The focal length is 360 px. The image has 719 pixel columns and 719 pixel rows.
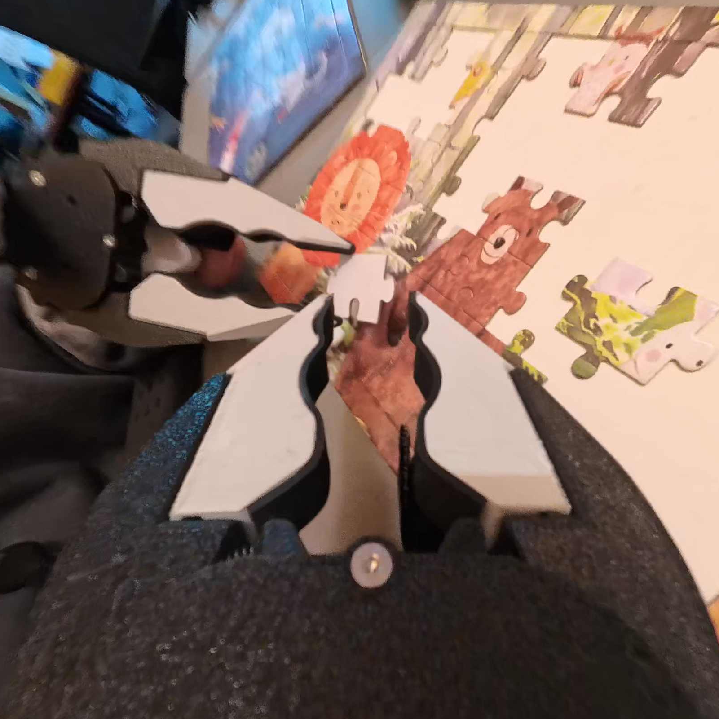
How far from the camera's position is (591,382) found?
125 millimetres

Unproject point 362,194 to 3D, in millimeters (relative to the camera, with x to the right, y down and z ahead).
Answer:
(2, -106, 224)

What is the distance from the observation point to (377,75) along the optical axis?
9.24 inches

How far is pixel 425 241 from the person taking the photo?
18.4cm

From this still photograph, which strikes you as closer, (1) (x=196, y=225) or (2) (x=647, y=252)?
(2) (x=647, y=252)

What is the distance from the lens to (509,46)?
0.169m

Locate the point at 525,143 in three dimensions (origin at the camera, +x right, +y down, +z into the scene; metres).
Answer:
(0.077, -0.100, 0.156)

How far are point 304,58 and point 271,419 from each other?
1.161 feet

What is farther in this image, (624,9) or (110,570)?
(624,9)

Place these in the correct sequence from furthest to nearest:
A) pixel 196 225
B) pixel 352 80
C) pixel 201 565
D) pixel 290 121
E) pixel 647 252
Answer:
pixel 290 121
pixel 352 80
pixel 196 225
pixel 647 252
pixel 201 565

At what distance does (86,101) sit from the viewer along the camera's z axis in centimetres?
273.8

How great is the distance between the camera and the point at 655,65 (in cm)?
12.4

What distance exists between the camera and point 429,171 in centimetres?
19.1

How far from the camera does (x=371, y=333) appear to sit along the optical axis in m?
0.198

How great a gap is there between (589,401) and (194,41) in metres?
0.753

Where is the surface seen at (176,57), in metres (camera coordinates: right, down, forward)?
(-0.440, -0.732, 0.842)

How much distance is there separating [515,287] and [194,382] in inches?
10.74

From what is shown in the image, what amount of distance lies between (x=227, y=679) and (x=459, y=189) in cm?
19.2

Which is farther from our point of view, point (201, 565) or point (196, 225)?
point (196, 225)

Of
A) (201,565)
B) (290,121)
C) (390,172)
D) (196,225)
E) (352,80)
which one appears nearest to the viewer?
(201,565)

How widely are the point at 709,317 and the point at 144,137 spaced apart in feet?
13.197

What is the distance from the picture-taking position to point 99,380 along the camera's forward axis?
0.376 meters

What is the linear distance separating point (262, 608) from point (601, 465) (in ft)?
0.208
